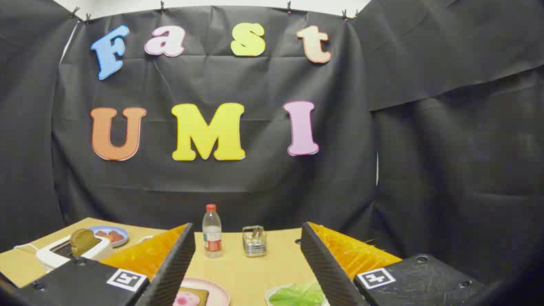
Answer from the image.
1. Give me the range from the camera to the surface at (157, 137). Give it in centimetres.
The surface at (157, 137) sits about 98.5 centimetres away.
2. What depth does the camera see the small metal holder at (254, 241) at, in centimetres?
Depth: 71.8 centimetres.
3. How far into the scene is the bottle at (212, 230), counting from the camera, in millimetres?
658 millimetres.
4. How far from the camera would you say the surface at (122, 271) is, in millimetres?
65 millimetres.
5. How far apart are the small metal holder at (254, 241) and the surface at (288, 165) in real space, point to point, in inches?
It comes to 20.0 inches.
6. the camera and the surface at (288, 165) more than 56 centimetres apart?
yep
